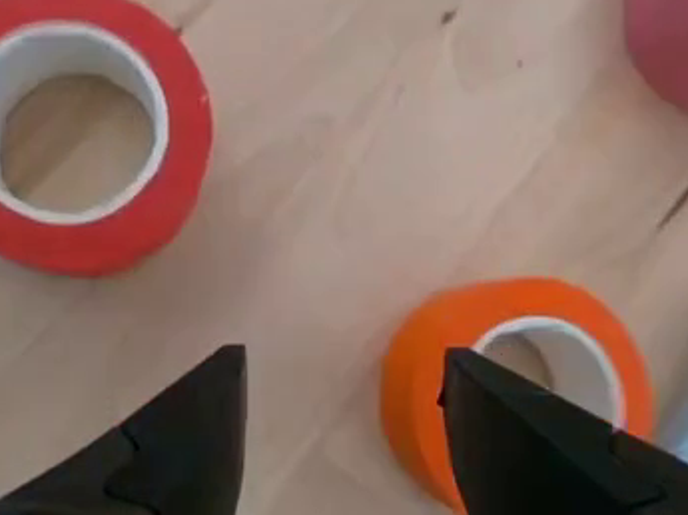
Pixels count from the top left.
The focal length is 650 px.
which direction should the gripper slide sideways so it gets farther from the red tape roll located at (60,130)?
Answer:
right
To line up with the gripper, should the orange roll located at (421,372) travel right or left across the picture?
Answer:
left
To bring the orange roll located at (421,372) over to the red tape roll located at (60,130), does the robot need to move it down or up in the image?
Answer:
up
